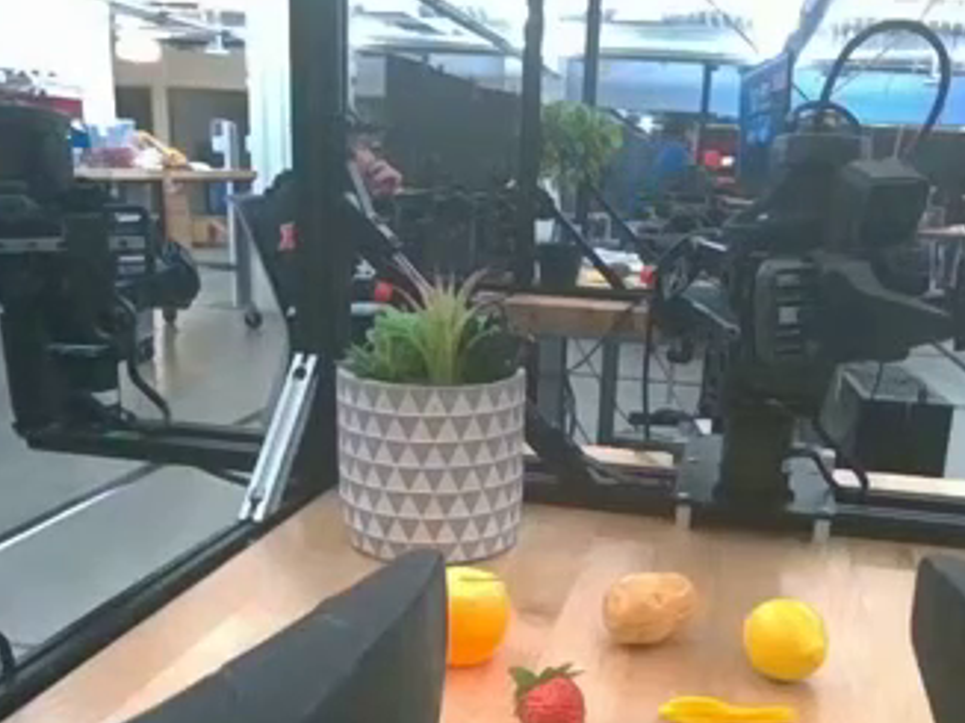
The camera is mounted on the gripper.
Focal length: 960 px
Input: Should a gripper that must stay clear of the orange ball located at [479, 594] avoid moving right from the round fruit located at [786, 641], as seen by the camera?
Output: No.
Input: Which side of the round fruit located at [786, 641] would you tap to send it toward the middle of the picture, right or left?
Output: Right.
